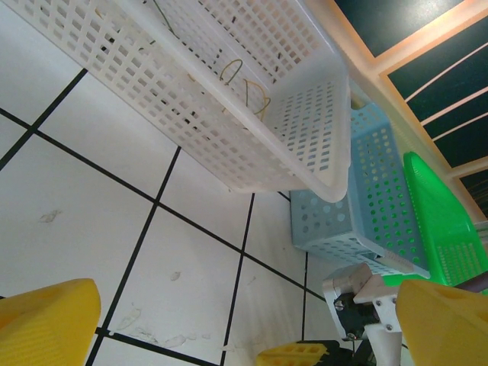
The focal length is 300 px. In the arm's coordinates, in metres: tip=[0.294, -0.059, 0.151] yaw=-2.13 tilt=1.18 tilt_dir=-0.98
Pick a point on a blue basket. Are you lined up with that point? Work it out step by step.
Blue basket: at (370, 228)
Spot straight below the gripper: (81, 327)
Gap right in the picture ≈ 0.394 m
Gap up in the picture ≈ 0.173 m
Picture right, in the arm's axes = (cos(yaw), sin(yaw)) = (cos(-2.13), sin(-2.13)) = (-0.531, -0.848)
Picture up, in the arm's axes = (-sin(yaw), cos(yaw)) = (0.848, -0.531)
Move = gap right × picture right + gap up × picture up = 0.394 × (-0.531, -0.848) + 0.173 × (0.848, -0.531) = (-0.063, -0.426) m
Goal = tip + move = (0.294, -0.059) + (-0.063, -0.426) = (0.231, -0.485) m
Distance to move = √((-0.063)² + (-0.426)²) = 0.431 m
Lined up (within 0.02 m)? 0.431 ≥ 0.02, so no
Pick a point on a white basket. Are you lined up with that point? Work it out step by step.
White basket: at (165, 74)
Spot straight below the gripper: (81, 327)
Gap right in the picture ≈ -0.012 m, after correcting for the viewing angle (in raw pixels, the point is right of the landing spot)
Gap up in the picture ≈ 0.154 m
Picture right, in the arm's axes = (cos(yaw), sin(yaw)) = (cos(-2.13), sin(-2.13)) = (-0.531, -0.848)
Picture up, in the arm's axes = (-sin(yaw), cos(yaw)) = (0.848, -0.531)
Move = gap right × picture right + gap up × picture up = -0.012 × (-0.531, -0.848) + 0.154 × (0.848, -0.531) = (0.137, -0.072) m
Goal = tip + move = (0.294, -0.059) + (0.137, -0.072) = (0.431, -0.131) m
Distance to move = √(0.137² + (-0.072)²) = 0.155 m
Lined up (within 0.02 m)? 0.155 ≥ 0.02, so no
